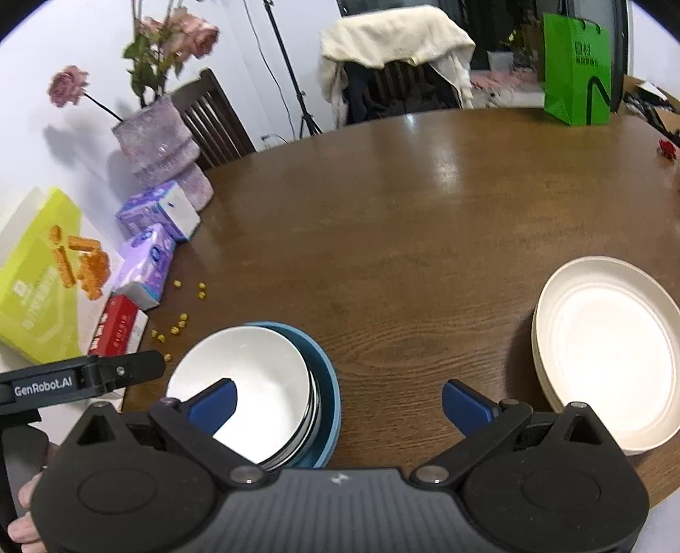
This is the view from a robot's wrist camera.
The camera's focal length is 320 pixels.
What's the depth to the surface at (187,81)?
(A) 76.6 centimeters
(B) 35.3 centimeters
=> (A) 76.6 centimeters
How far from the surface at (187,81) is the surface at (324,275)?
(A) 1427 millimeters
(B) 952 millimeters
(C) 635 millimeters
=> (B) 952 millimeters
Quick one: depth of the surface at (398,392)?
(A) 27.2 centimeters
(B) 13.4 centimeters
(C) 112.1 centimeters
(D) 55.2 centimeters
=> (A) 27.2 centimeters
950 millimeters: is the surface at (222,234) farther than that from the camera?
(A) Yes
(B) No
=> (B) No
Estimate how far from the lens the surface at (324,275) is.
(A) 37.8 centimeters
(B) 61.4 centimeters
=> (A) 37.8 centimeters
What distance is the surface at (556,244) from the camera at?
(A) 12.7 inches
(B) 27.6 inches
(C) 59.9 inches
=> (A) 12.7 inches
